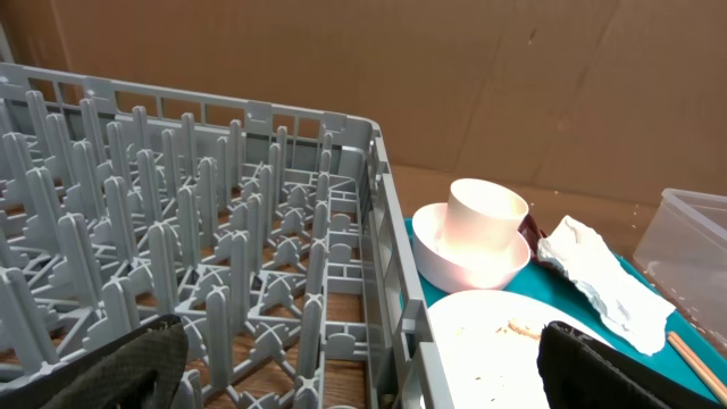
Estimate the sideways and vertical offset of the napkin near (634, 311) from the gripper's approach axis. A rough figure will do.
right by 10 inches and down by 7 inches

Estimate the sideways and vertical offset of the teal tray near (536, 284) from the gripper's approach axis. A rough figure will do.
right by 7 inches and down by 7 inches

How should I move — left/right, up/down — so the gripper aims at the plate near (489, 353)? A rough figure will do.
right by 4 inches and down by 7 inches

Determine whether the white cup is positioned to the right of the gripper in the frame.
yes

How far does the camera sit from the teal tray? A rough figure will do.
16 inches

